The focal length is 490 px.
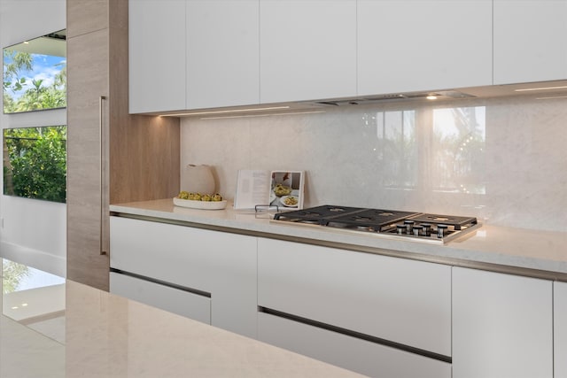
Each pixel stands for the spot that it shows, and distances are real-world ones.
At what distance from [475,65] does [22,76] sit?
4468 millimetres

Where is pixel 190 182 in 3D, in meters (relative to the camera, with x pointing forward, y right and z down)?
(3.25, -0.63, -0.04)

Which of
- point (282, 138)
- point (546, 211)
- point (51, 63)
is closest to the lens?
point (546, 211)

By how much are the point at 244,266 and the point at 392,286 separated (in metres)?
0.82

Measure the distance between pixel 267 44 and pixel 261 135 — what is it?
71 centimetres

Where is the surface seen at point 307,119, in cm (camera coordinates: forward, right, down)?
(290, 15, -42)

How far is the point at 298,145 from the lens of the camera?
2959 millimetres

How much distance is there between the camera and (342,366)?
2.10 m

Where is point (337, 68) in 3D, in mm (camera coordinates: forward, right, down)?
(2309, 259, -573)

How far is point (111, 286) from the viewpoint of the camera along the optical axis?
3.21m

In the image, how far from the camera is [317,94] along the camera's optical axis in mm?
2387

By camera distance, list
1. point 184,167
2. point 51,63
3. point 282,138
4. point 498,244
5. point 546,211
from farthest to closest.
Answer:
point 51,63 → point 184,167 → point 282,138 → point 546,211 → point 498,244

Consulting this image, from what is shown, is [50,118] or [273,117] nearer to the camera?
[273,117]

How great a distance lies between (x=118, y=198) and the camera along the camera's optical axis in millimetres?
3225

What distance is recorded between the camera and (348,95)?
229 centimetres

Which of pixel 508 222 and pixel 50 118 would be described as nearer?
pixel 508 222

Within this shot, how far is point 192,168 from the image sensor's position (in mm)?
3275

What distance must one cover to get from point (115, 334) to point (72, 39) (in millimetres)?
3116

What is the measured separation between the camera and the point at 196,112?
10.3ft

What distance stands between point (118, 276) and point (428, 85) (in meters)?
2.26

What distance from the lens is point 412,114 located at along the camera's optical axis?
8.26ft

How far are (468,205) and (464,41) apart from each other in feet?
2.67

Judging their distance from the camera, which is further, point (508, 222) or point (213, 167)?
point (213, 167)
